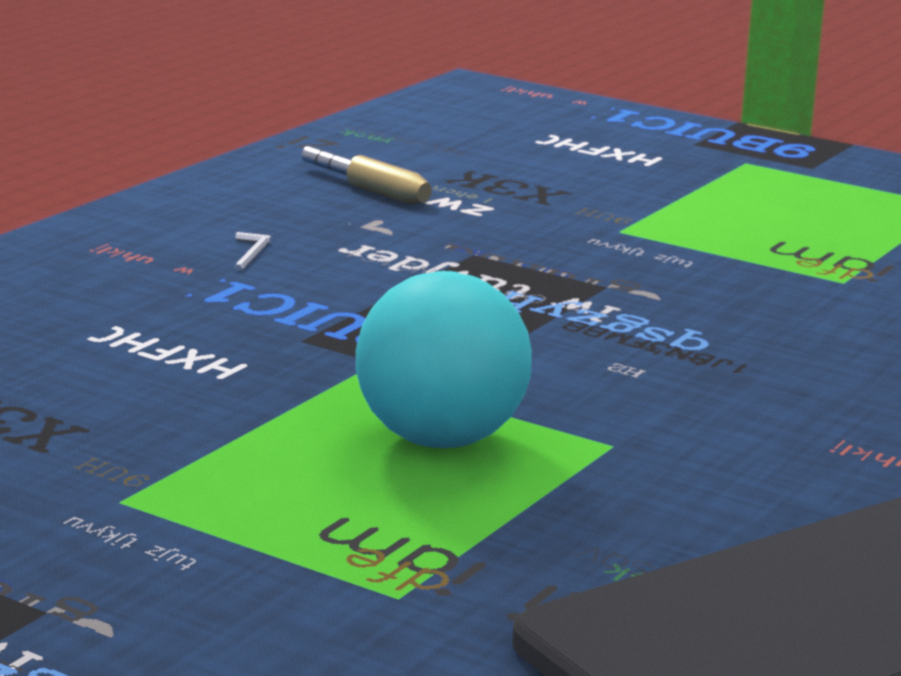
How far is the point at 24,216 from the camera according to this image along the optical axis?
11.003ft

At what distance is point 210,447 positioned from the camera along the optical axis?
0.590 metres

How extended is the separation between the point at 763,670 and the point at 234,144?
3355 mm

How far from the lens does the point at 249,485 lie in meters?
0.568

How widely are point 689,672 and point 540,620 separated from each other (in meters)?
0.039

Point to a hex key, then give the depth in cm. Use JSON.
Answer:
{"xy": [254, 250], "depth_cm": 73.7}

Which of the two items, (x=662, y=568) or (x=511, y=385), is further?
(x=511, y=385)

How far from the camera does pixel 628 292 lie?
2.356 feet

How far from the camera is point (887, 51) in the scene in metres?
4.597

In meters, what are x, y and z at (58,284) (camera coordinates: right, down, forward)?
(-0.133, -0.018, 0.706)

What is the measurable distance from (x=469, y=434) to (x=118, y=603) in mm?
119

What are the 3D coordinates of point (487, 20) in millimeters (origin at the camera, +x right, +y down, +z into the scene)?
(85, -721, 4742)

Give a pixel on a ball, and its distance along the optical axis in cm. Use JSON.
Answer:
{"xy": [443, 359], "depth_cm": 56.5}

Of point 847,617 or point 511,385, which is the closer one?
point 847,617

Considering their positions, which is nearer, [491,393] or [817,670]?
[817,670]

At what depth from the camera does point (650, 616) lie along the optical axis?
49.1 cm

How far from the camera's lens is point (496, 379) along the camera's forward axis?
57.1cm

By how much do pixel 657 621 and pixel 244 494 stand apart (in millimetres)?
130

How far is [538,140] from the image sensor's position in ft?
2.910
